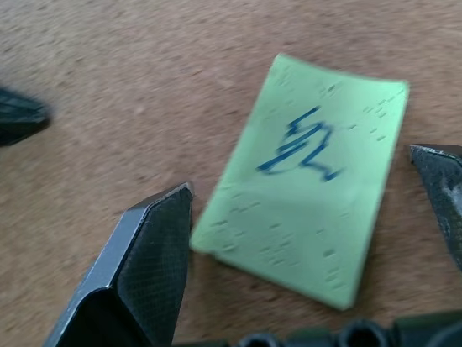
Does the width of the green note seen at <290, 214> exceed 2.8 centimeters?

Yep

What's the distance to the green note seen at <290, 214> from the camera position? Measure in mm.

107 millimeters

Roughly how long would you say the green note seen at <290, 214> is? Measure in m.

0.078 meters

